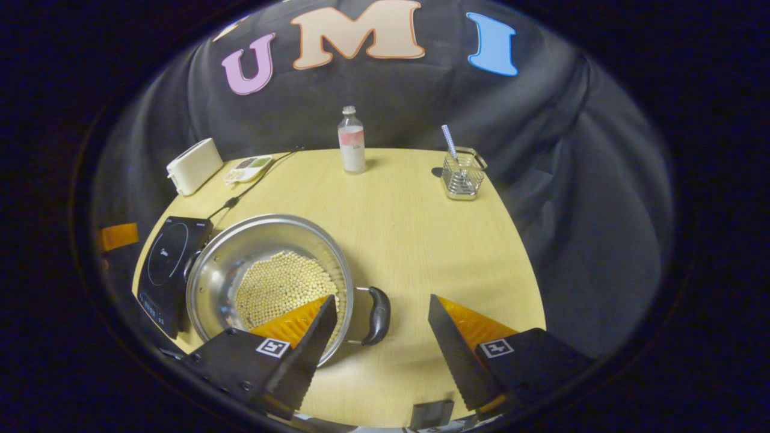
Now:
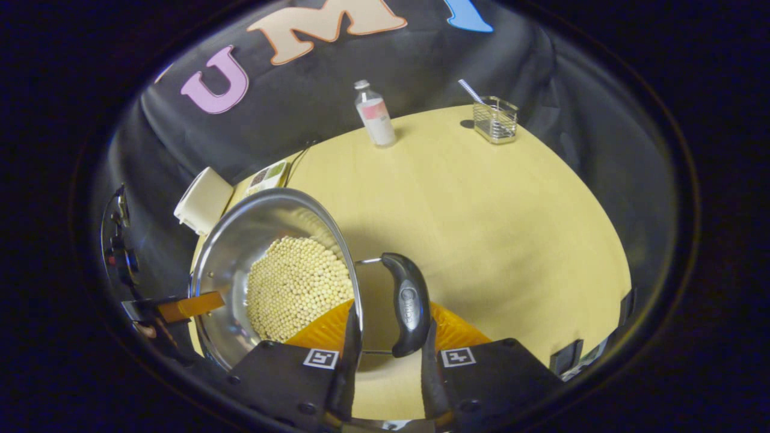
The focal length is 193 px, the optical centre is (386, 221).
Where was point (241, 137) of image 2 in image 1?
[242, 122]
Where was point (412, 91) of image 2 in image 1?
[403, 126]
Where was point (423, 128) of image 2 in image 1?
[394, 164]
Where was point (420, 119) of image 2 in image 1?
[395, 154]
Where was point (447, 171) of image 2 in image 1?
[395, 212]
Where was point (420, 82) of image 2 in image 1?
[415, 119]
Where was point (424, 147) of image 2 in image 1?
[387, 185]
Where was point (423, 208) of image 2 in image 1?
[362, 239]
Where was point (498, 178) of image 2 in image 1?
[435, 229]
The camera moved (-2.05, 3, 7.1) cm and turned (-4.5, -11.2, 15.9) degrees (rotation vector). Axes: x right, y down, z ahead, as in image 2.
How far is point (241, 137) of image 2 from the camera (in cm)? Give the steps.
Match in image 1: (242, 122)
Lens distortion: too large to triangulate
Depth by eye ≈ 48.1 cm
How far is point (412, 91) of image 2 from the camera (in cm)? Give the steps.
Match in image 1: (403, 126)
Lens distortion: too large to triangulate
Depth by eye ≈ 46.4 cm
